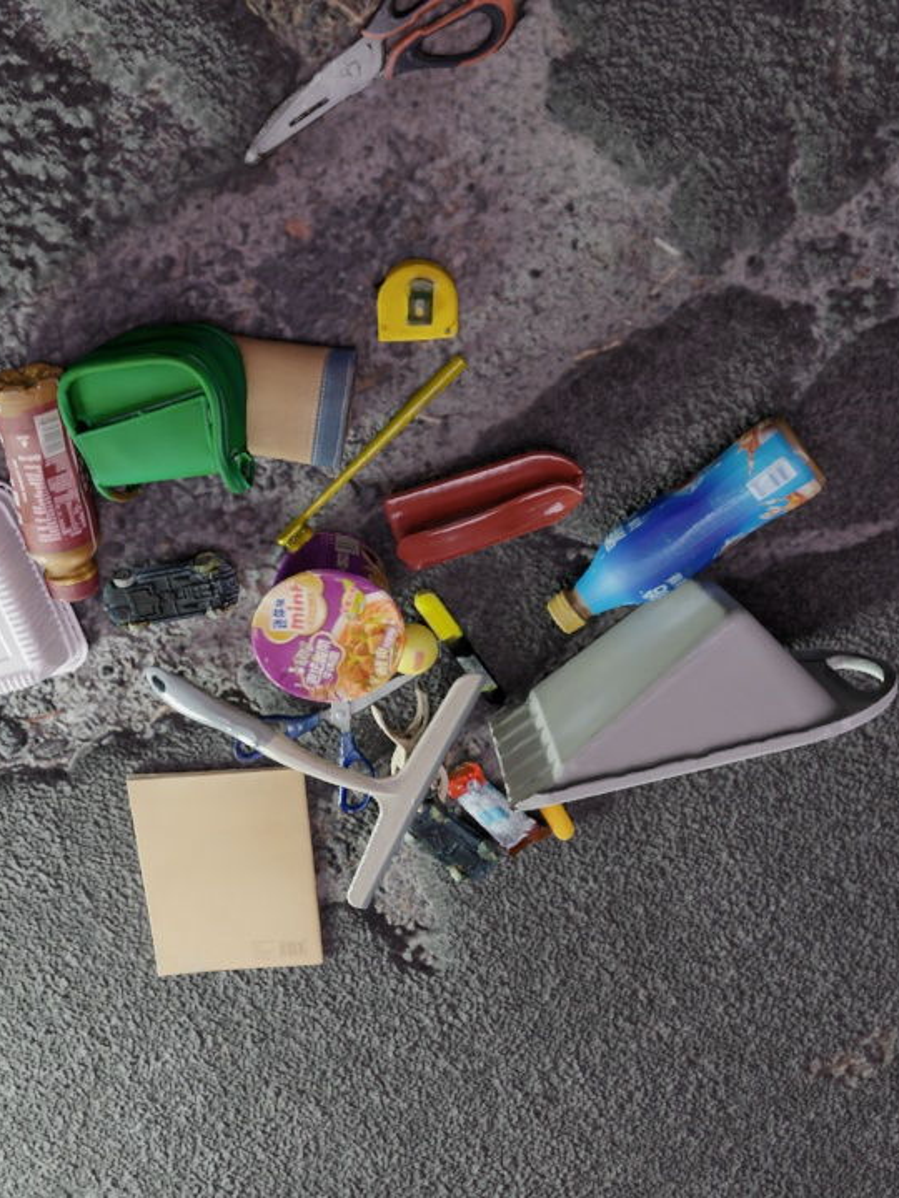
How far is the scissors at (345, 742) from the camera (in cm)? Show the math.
Opposite edges: (232, 750), (428, 719)
Physical size across the view ≈ 16.1 cm
Size in pixels = sqrt((428 - 232)^2 + (750 - 719)^2) = 198 px
Focal length ≈ 1530 px
Depth = focal length * physical size / size in pixels = 1530 * 16.1 / 198 = 124.4 cm
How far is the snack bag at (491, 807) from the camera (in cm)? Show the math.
Opposite edges: (450, 770), (532, 843)
Physical size across the view ≈ 9.1 cm
Size in pixels = sqrt((532 - 450)^2 + (843 - 770)^2) = 110 px
Depth = focal length * physical size / size in pixels = 1530 * 9.1 / 110 = 126.6 cm
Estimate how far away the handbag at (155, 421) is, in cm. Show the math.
Opposite edges: (58, 408), (247, 408)
Physical size across the view ≈ 13.3 cm
Size in pixels = 247 - 58 = 189 px
Depth = focal length * physical size / size in pixels = 1530 * 13.3 / 189 = 107.7 cm
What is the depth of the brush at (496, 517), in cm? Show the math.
Opposite edges: (394, 536), (584, 473)
Physical size across the view ≈ 14.6 cm
Size in pixels = sqrt((584 - 394)^2 + (536 - 473)^2) = 200 px
Depth = focal length * physical size / size in pixels = 1530 * 14.6 / 200 = 111.7 cm
